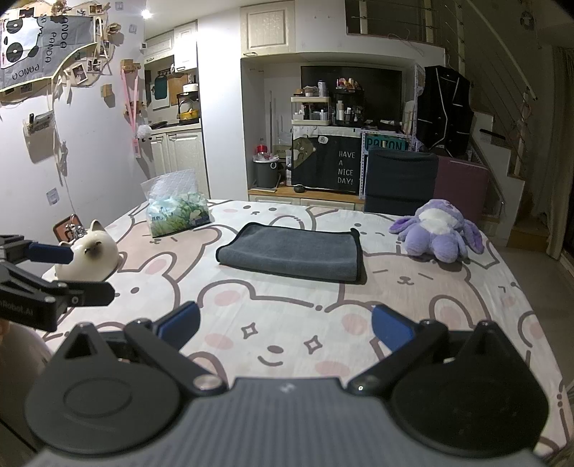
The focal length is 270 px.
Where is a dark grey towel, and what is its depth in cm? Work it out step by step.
Pixel: (264, 248)
Opposite edges: (220, 247), (362, 256)
Size in the image = sqrt((362 - 220)^2 + (256 - 247)^2) = 142 px
Physical size: about 30.6 cm
Depth = focal length * physical size / size in the image = 270 * 30.6 / 142 = 58.2 cm
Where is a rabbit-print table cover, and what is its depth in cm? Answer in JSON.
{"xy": [264, 325], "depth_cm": 41.6}
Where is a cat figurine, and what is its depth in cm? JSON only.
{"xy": [96, 255], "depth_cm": 48.6}
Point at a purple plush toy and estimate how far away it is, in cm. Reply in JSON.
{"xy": [437, 227], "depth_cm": 54.9}
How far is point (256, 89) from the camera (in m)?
2.24
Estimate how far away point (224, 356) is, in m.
0.36
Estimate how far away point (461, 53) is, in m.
1.34
